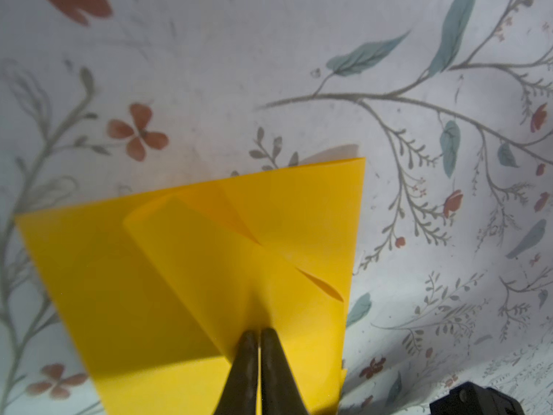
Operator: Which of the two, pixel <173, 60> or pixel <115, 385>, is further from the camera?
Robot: pixel <115, 385>
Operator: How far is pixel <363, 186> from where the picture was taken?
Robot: ~9.1 cm
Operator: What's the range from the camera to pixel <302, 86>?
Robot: ~6.9 cm
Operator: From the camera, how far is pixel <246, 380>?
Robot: ~6.8 cm
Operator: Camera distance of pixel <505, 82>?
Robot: ~10.1 cm
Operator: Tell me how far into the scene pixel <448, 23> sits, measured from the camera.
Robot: ~8.1 cm
